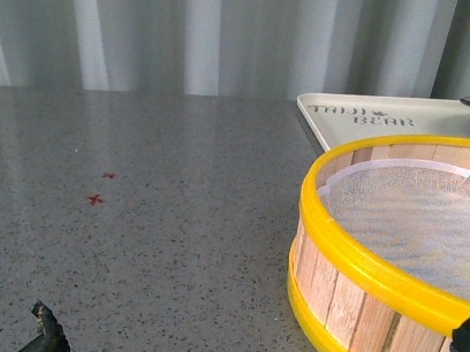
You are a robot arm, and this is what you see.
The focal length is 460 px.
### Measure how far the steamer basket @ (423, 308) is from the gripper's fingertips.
About 0.102 metres

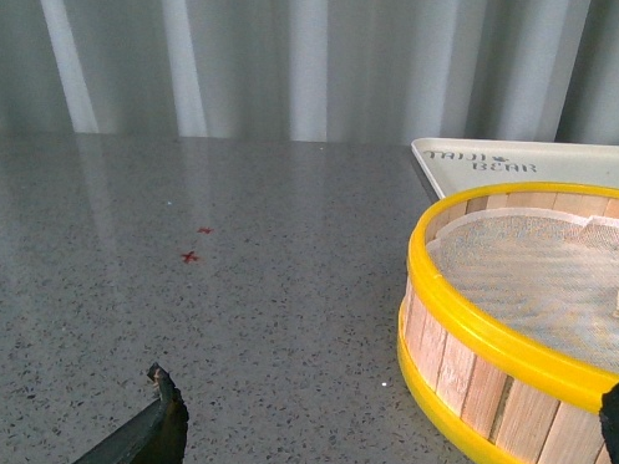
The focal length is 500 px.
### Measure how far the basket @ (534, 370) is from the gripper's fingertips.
About 0.095 metres

